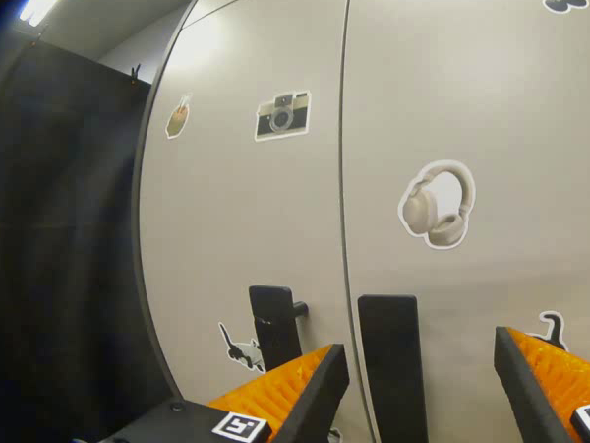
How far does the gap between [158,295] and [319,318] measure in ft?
0.695

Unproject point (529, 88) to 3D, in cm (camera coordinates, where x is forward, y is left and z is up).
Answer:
(13.7, -13.6, 9.6)

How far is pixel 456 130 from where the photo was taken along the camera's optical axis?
164mm

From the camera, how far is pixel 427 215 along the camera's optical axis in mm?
174

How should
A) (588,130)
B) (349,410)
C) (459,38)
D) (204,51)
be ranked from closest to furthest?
1. (588,130)
2. (459,38)
3. (349,410)
4. (204,51)

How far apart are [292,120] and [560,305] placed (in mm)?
234

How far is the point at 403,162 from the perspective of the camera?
0.600 feet

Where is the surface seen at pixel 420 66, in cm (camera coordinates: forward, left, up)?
(17.8, -7.7, 12.1)

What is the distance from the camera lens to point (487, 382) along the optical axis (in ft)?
0.489

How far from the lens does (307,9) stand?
0.240 m

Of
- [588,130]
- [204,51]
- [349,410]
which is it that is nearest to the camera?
[588,130]

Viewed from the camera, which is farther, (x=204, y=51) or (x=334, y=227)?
(x=204, y=51)

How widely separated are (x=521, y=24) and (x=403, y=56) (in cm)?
9.4

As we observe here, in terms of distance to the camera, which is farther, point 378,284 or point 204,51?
point 204,51

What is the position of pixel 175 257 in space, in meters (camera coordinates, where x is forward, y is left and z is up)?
(0.308, 0.126, -0.041)

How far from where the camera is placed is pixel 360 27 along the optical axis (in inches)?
8.14

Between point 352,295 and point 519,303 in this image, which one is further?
point 352,295

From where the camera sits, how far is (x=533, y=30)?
132 mm

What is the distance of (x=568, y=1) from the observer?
0.365ft

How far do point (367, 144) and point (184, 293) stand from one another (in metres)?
0.238

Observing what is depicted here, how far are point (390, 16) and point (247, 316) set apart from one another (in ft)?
0.974

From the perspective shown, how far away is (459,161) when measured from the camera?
0.163m

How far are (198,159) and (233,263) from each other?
0.114 m
